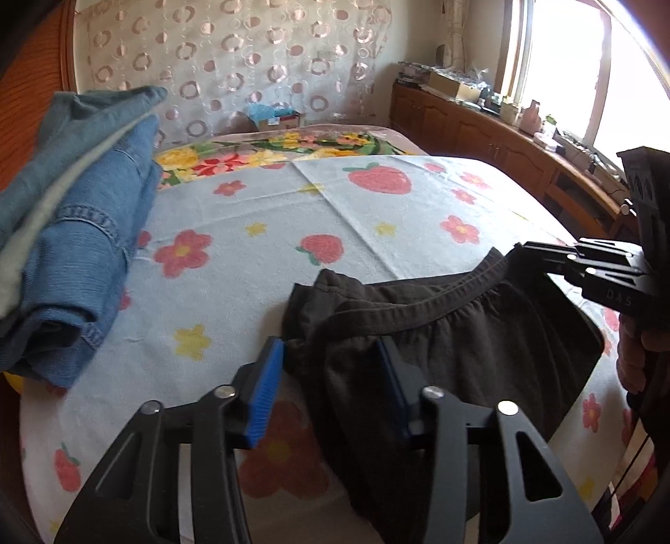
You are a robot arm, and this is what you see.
Question: Between the point at 523,393 and the point at 257,147, how far is it? Measure in cm. Leave out the unit.
Answer: 123.4

Question: how far between the point at 410,187 and the flowered bedspread near 377,218
Measure in cm. Leave out the unit.
Answer: 8.7

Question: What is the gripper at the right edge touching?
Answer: the dark shorts

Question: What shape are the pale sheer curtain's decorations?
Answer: They are round, like circles and rings.

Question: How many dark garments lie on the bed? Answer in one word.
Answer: One

